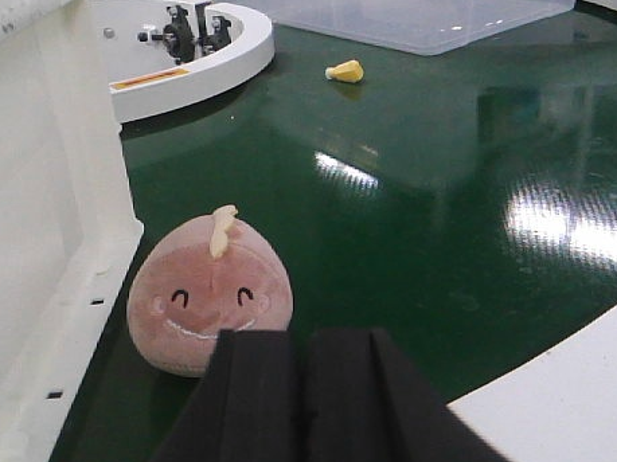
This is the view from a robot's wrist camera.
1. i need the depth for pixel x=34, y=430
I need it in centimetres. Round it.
about 32 cm
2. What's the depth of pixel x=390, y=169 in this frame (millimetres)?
about 566 mm
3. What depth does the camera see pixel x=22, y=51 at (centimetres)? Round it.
about 33 cm
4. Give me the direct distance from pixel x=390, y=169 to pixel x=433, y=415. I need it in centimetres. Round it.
about 48 cm
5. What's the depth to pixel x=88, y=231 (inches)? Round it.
about 17 in
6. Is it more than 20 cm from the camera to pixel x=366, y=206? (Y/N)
Y
